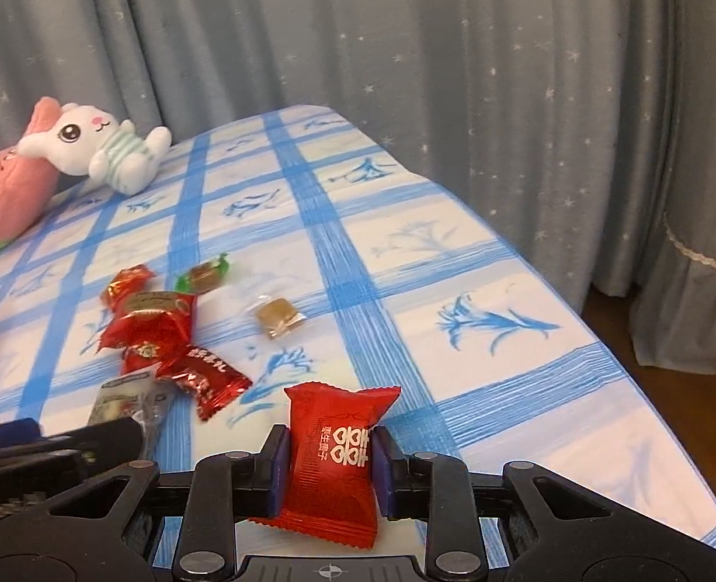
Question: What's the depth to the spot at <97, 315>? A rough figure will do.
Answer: Somewhere near 30 cm.

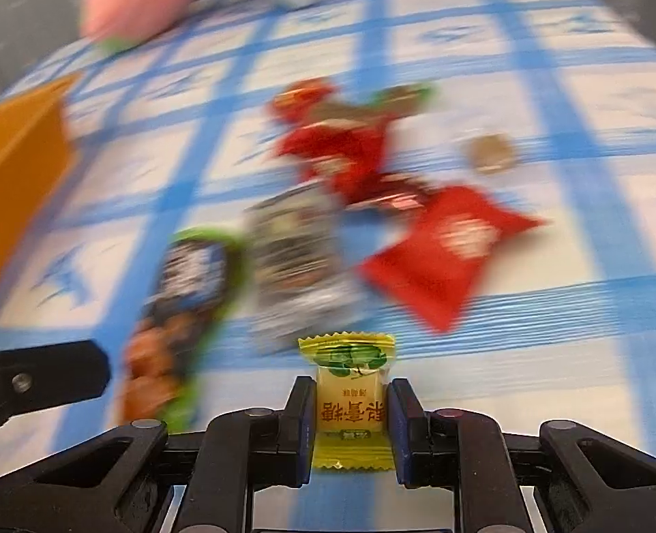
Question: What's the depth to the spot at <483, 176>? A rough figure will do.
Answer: Somewhere near 25 cm.

